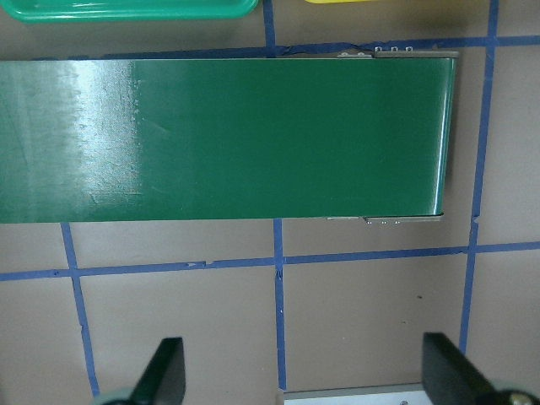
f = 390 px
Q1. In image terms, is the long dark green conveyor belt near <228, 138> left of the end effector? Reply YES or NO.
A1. YES.

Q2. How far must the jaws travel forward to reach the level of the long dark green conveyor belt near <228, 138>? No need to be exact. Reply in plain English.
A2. The fingertips would draw even with the long dark green conveyor belt near <228, 138> after a forward move of 9 inches.

